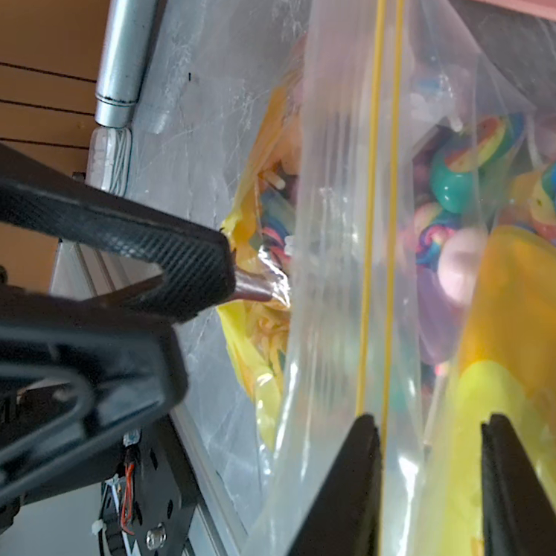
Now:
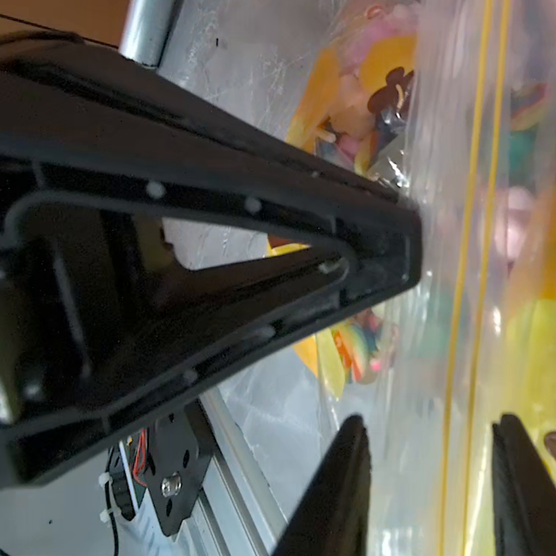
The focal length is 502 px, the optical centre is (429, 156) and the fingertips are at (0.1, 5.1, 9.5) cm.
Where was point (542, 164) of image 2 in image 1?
[481, 212]
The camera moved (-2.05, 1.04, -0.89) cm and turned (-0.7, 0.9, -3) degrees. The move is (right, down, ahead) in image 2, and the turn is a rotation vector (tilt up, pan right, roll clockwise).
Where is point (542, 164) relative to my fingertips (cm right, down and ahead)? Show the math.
Same point in image 1: (481, 212)
Lens distortion: small
With the camera's turn undone = (481, 212) rotated by (0.7, -0.9, 3) degrees = (470, 208)
Disparity in x = 470 - 542 = -72 px
Pixels from centre = 470 - 429 = 41 px
Depth = (focal length · move right - pixels from centre · move ahead) / disparity = (502 · (-2.05) - 41 · (-0.89)) / (-72) = (-1029.1 - (-36.49)) / (-72) = -992.61 / (-72) = 13.8 cm
Right of the camera = (x - centre x) · depth / focal length = (542 - 429) · 13.8 / 502 = 3.1 cm
Down from the camera = (y - centre y) · depth / focal length = (164 - 156) · 13.8 / 502 = 0.2 cm
Offset = (right, down, depth) - fingertips = (3.1, 0.2, 13.8) - (0.1, 5.1, 9.5) = (3.0, -4.9, 4.3) cm
Is that point where the fingertips would close? no
